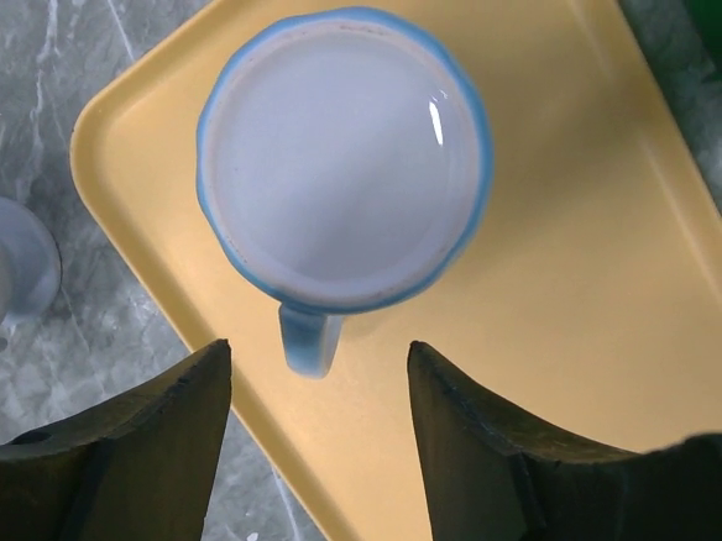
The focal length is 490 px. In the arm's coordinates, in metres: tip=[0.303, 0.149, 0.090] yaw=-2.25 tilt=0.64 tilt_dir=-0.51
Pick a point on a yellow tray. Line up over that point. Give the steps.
Yellow tray: pixel (580, 305)
Where the gripper would land: (347, 293)
Offset right in the picture ≈ 0.104 m
Offset up in the picture ≈ -0.003 m
Picture right, in the arm's axes = (cos(yaw), sin(yaw)) = (cos(-2.25), sin(-2.25)) = (-0.628, -0.778)
Picture up, in the arm's axes = (-sin(yaw), cos(yaw)) = (0.778, -0.628)
Move = offset right × picture right + offset up × picture up = 0.104 × (-0.628, -0.778) + (-0.003) × (0.778, -0.628) = (-0.068, -0.079) m
New position = tip + move = (0.303, 0.149) + (-0.068, -0.079) = (0.235, 0.070) m
Length of the move = √((-0.068)² + (-0.079)²) = 0.104 m
Already lined up (within 0.02 m)? 0.104 ≥ 0.02, so no
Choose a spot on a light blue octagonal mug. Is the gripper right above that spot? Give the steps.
Light blue octagonal mug: pixel (344, 136)
Where the gripper would land: (347, 293)
Offset right in the picture ≈ 0.010 m
Offset up in the picture ≈ 0.063 m
Picture right, in the arm's axes = (cos(yaw), sin(yaw)) = (cos(-2.25), sin(-2.25)) = (-0.628, -0.778)
Picture up, in the arm's axes = (-sin(yaw), cos(yaw)) = (0.778, -0.628)
Move = offset right × picture right + offset up × picture up = 0.010 × (-0.628, -0.778) + 0.063 × (0.778, -0.628) = (0.043, -0.047) m
New position = tip + move = (0.303, 0.149) + (0.043, -0.047) = (0.346, 0.102) m
Length of the move = √(0.043² + (-0.047)²) = 0.064 m
Lined up (within 0.02 m)? 0.064 ≥ 0.02, so no
